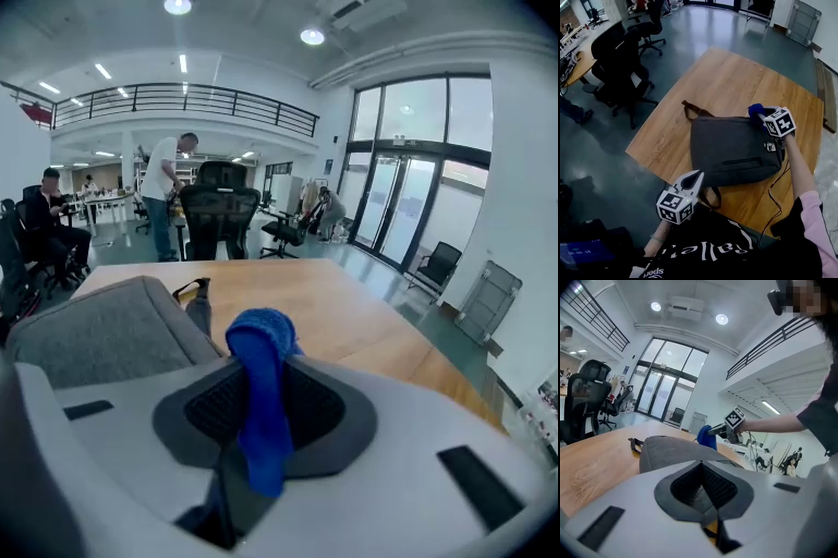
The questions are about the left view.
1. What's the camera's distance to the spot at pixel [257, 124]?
11.3 feet.
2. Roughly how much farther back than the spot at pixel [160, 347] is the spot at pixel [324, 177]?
13.9 feet.
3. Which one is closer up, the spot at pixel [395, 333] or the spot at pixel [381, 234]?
The spot at pixel [395, 333].
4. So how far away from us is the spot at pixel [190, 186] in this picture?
2.6 feet.
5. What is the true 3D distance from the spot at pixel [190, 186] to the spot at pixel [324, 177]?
15.5 feet.
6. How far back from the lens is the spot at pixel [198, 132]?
10.5 feet.
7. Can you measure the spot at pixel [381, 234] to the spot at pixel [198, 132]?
17.8 feet.
